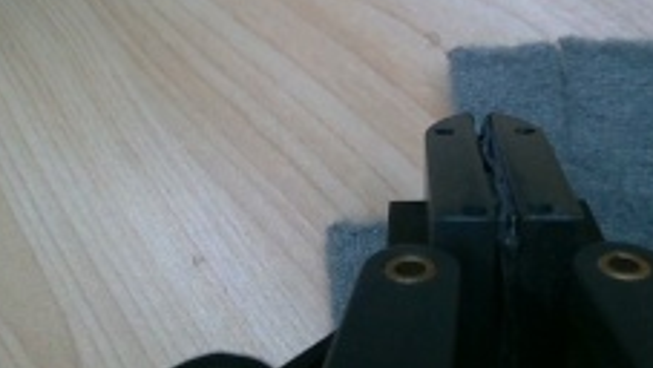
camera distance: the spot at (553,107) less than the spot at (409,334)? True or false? false
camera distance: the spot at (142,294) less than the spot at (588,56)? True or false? false
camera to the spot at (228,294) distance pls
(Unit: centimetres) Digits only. 15
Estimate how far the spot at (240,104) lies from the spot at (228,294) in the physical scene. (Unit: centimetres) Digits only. 4
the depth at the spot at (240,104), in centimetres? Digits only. 16
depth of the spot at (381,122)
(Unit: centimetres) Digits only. 15
